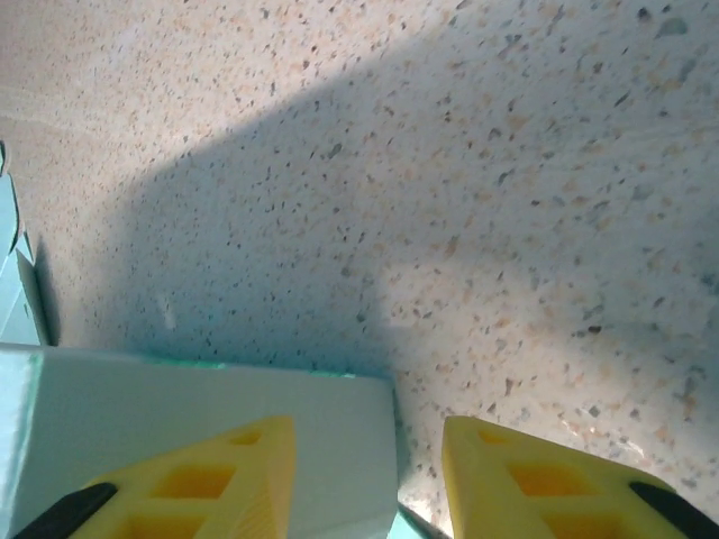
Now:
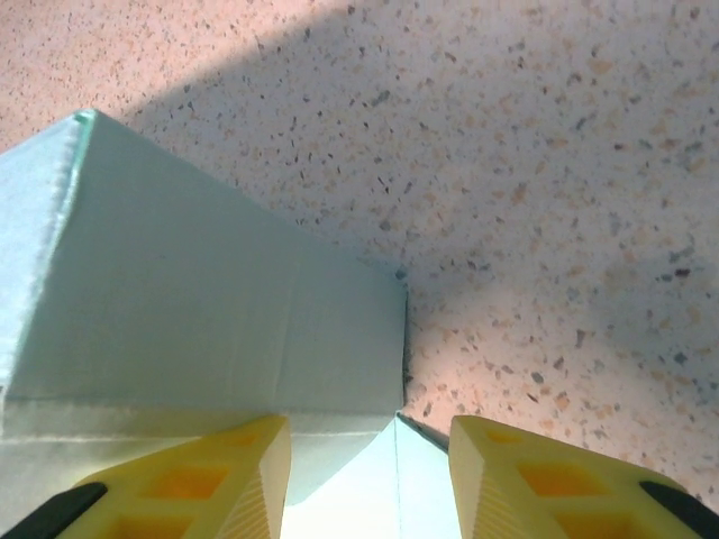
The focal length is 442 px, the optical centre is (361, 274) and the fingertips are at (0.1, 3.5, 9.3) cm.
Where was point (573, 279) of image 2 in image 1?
[501, 330]
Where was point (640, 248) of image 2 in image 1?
[558, 304]
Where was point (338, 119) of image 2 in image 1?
[302, 170]
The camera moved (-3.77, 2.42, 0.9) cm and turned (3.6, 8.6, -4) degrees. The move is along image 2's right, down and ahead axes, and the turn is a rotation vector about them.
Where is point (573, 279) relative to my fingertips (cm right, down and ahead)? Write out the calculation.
Same point in image 1: (501, 330)
Lens distortion: small
With the camera's turn undone = (501, 330) rotated by (-3.6, -8.6, 4) degrees = (427, 363)
Shift in x = 427 - 573 = -146 px
Pixels from centre = 427 - 361 = 66 px
Depth = (focal length × move right - pixels from centre × move ahead) / shift = (442 × (-3.77) - 66 × 0.9) / (-146) = (-1666.34 - 59.4) / (-146) = -1725.74 / (-146) = 11.8 cm
Right of the camera = (x - centre x) × depth / focal length = (573 - 361) × 11.8 / 442 = 5.7 cm
Down from the camera = (y - centre y) × depth / focal length = (279 - 274) × 11.8 / 442 = 0.1 cm
Offset = (right, down, depth) - fingertips = (5.7, 0.1, 11.8) - (0.1, 3.5, 9.3) = (5.6, -3.4, 2.5) cm
Would closing now pinch that exact spot? no
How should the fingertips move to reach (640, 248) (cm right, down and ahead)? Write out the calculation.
Same point in image 1: (558, 304)
Lens distortion: small
With the camera's turn undone = (558, 304) rotated by (-3.6, -8.6, 4) degrees = (481, 341)
Shift in x = 481 - 640 = -159 px
Pixels from centre = 481 - 361 = 120 px
Depth = (focal length × move right - pixels from centre × move ahead) / shift = (442 × (-3.77) - 120 × 0.9) / (-159) = (-1666.34 - 108) / (-159) = -1774.34 / (-159) = 11.2 cm
Right of the camera = (x - centre x) × depth / focal length = (640 - 361) × 11.2 / 442 = 7.1 cm
Down from the camera = (y - centre y) × depth / focal length = (248 - 274) × 11.2 / 442 = -0.7 cm
Offset = (right, down, depth) - fingertips = (7.1, -0.7, 11.2) - (0.1, 3.5, 9.3) = (7.0, -4.2, 1.9) cm
Would closing now pinch that exact spot? no
